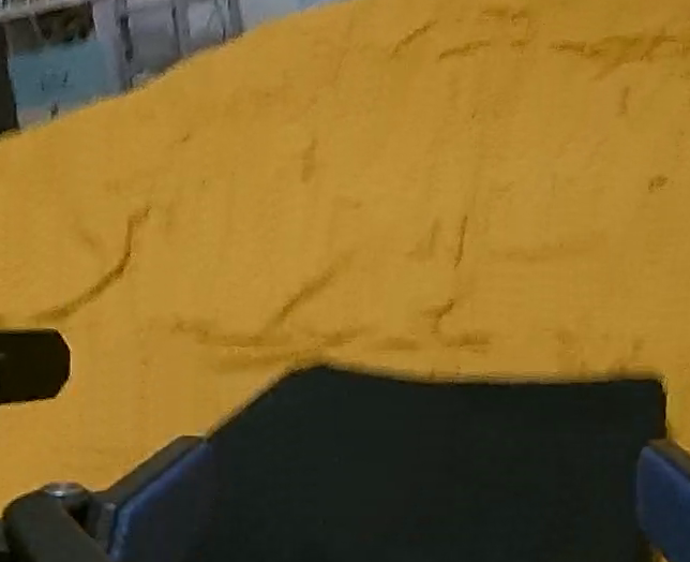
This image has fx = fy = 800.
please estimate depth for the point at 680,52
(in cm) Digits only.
137.9
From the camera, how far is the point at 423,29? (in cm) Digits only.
159.9
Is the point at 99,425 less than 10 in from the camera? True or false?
false
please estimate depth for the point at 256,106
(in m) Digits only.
1.332
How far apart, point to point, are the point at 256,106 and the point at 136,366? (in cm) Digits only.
82.9
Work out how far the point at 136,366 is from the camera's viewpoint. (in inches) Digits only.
23.0
